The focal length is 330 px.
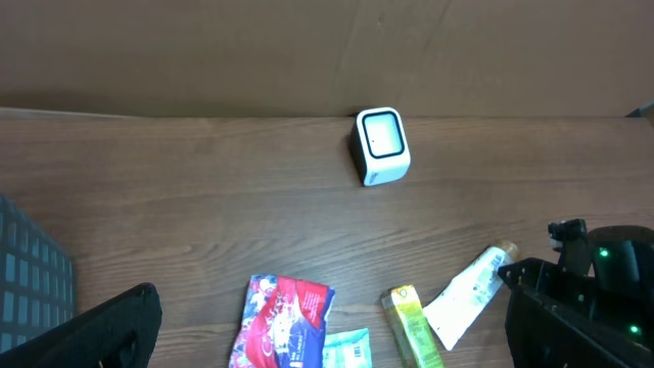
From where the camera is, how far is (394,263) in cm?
58.2

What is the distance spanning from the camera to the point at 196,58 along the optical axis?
21.18 inches

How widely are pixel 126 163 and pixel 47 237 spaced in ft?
0.630

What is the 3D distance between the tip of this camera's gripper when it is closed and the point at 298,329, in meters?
0.382

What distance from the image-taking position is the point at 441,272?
0.589 meters

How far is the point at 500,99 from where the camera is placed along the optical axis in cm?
73.5

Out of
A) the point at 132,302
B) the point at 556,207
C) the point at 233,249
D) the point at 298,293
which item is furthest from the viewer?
the point at 556,207

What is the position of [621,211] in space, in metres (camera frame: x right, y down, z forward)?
(0.649, 0.058, 0.728)

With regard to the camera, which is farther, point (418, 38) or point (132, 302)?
point (418, 38)

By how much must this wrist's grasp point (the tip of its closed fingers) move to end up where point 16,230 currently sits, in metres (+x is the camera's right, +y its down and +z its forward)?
(-0.324, 0.014, 0.246)

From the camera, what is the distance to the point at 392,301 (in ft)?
1.662

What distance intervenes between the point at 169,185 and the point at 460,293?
0.535 metres

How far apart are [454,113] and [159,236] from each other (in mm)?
652

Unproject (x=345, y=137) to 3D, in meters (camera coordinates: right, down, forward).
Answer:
(0.034, -0.098, 0.686)

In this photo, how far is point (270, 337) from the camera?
1.421 ft

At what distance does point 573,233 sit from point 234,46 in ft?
1.868

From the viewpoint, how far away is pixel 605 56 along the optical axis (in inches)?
25.72

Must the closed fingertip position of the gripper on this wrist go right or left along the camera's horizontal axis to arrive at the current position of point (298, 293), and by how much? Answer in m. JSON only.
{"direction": "left", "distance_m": 0.042}

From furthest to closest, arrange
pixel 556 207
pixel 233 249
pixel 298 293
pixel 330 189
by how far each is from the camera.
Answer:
pixel 556 207, pixel 330 189, pixel 233 249, pixel 298 293

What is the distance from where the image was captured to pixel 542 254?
643mm

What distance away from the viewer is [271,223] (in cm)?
57.5

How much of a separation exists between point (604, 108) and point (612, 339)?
101.7 cm

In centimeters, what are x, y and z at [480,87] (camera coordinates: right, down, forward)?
(31.6, -20.4, 68.9)

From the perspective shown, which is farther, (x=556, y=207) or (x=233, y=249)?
(x=556, y=207)

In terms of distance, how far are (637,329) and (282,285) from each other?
410 mm

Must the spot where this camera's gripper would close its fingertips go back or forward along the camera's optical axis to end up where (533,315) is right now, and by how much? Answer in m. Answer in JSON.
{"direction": "back", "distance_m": 0.022}

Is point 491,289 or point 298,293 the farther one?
point 491,289
